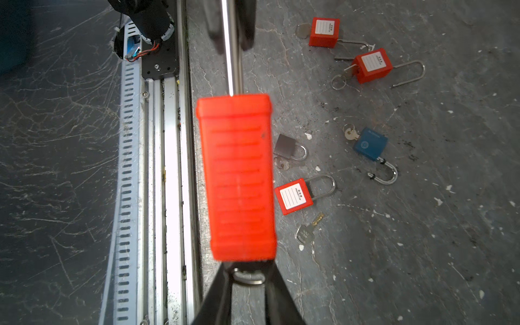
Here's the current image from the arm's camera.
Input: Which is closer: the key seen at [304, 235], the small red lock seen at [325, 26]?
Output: key
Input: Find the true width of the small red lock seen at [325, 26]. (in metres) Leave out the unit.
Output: 0.046
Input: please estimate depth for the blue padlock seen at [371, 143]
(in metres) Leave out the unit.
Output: 0.271
